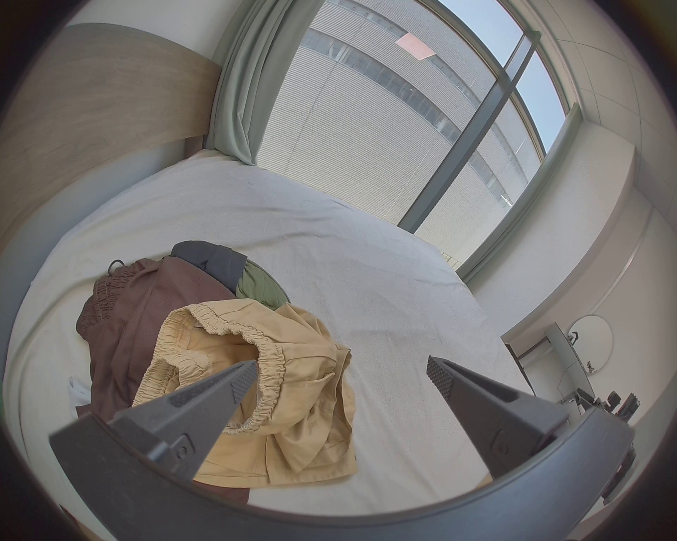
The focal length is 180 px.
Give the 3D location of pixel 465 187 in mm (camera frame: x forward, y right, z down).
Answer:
(1275, 1080, -705)

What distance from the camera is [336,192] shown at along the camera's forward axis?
127.0 centimetres

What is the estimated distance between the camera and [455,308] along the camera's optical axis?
80.4 cm

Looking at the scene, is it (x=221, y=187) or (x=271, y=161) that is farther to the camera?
(x=271, y=161)

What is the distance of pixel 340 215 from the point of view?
3.076 ft

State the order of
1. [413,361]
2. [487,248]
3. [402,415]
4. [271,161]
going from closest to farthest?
[402,415] < [413,361] < [271,161] < [487,248]

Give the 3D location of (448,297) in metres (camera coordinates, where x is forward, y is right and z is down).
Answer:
(0.858, 0.572, 0.140)

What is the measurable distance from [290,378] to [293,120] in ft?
4.10

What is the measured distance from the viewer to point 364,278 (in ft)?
1.95

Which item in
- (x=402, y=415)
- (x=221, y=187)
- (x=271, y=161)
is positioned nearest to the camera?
(x=402, y=415)

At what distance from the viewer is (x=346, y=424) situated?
216 millimetres

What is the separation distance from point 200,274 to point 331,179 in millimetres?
1144

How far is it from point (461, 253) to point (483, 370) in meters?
1.58

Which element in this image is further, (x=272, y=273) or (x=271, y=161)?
(x=271, y=161)

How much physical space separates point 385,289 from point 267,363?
20.14 inches

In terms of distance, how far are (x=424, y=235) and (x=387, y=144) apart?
0.84 m

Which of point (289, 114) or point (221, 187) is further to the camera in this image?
point (289, 114)

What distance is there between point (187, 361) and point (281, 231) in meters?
0.46

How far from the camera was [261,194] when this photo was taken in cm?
67.6

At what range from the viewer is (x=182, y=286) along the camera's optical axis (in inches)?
8.90

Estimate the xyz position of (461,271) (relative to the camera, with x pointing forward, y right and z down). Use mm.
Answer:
(1806, 1368, 6)

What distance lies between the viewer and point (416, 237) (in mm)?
1443

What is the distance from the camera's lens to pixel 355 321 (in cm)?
43.7
